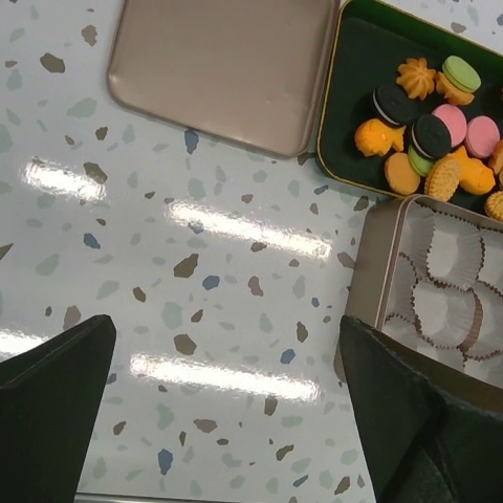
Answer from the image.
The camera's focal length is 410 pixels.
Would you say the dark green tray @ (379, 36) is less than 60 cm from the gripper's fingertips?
yes
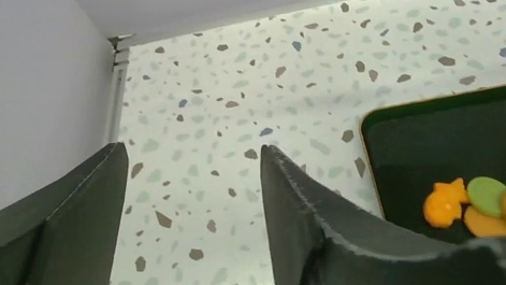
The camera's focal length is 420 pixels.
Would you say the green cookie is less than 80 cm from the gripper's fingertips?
yes
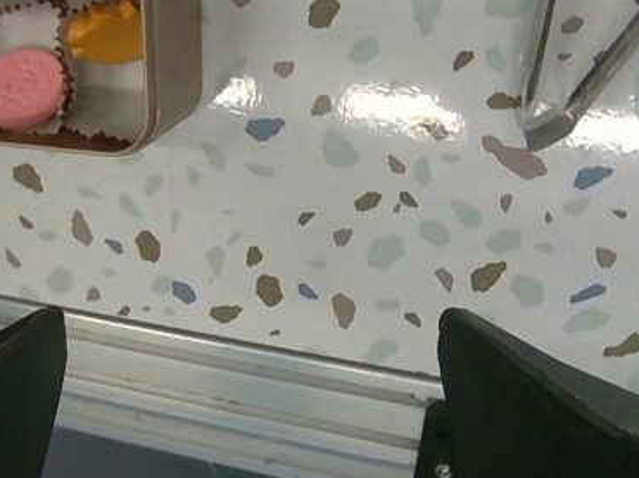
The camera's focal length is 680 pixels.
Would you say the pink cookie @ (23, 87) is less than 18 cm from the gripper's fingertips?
no
